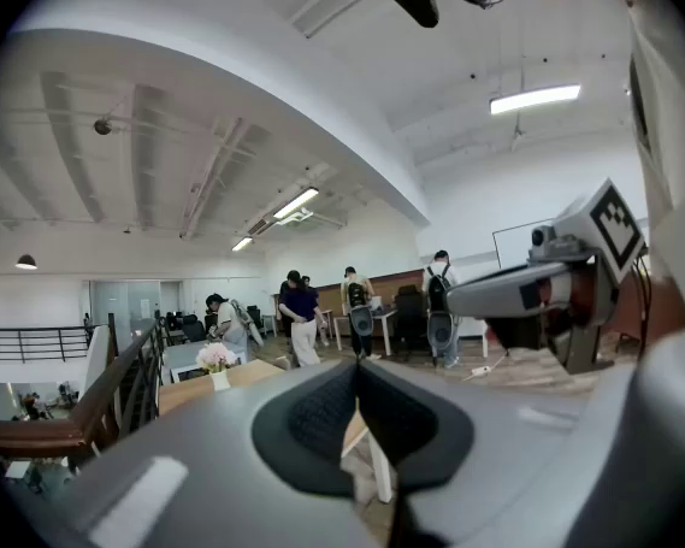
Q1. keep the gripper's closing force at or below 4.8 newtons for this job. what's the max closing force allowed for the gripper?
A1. the closing force can be at most 4.8 newtons.

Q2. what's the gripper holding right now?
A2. nothing, it looks empty

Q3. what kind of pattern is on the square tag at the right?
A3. black and white blocky marker pattern

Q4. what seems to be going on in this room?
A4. people standing around, some wearing backpack-like gear

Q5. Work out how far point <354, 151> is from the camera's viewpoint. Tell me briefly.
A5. 3.7 feet.

